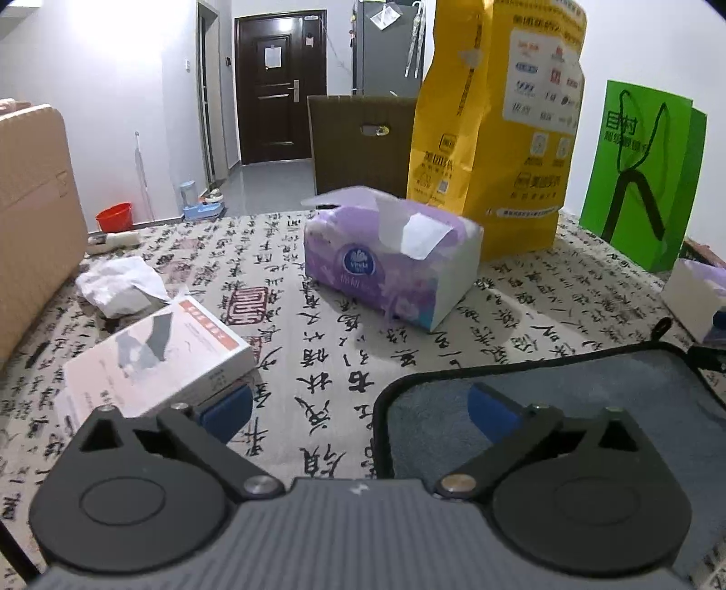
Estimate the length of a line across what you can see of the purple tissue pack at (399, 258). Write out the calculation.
Actual size ≈ 15.8 cm
Edges: (304, 226), (473, 283)
Apparent size = √((473 − 304)² + (283 − 226)²) = 178 px
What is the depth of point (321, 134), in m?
0.899
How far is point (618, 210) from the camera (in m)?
0.396
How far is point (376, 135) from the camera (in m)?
0.913
